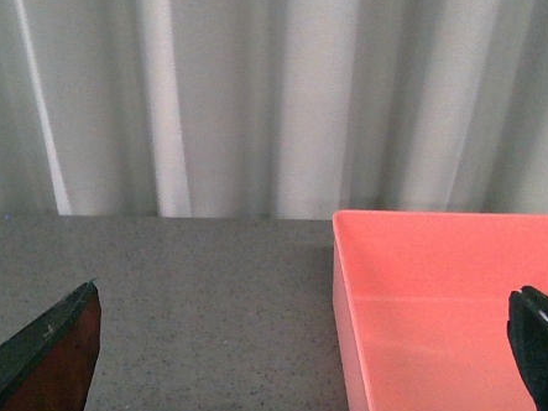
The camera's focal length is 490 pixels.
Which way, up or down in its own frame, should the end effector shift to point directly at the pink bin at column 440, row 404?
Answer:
The gripper should go down.
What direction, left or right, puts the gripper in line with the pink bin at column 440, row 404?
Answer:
Right, judging by the image.
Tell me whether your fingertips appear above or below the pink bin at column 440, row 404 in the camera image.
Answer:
The fingertips appear above the pink bin at column 440, row 404 in the camera image.
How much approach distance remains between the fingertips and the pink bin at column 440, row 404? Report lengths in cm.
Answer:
18.7 centimeters ahead.
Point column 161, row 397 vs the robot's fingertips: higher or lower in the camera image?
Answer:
In the camera image, point column 161, row 397 appears lower than the robot's fingertips.
